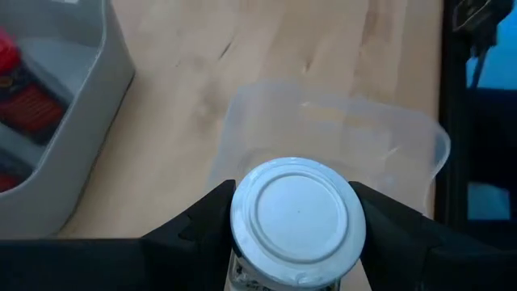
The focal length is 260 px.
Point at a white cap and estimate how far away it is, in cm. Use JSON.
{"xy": [299, 226], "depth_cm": 7.9}
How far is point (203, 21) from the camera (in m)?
0.287
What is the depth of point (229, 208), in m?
0.086
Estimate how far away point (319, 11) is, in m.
0.304
